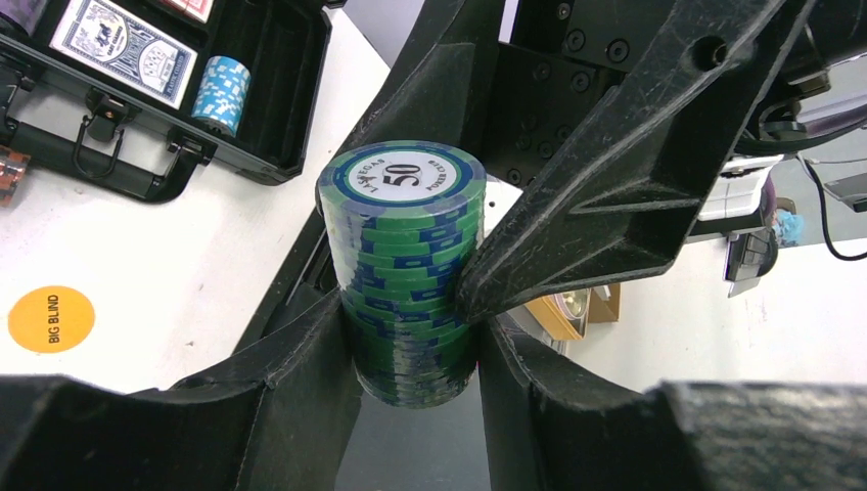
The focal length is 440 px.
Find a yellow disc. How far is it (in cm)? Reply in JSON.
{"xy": [52, 316], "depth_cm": 31.8}
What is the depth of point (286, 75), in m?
0.490
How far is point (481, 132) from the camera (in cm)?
17.5
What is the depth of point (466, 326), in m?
0.120
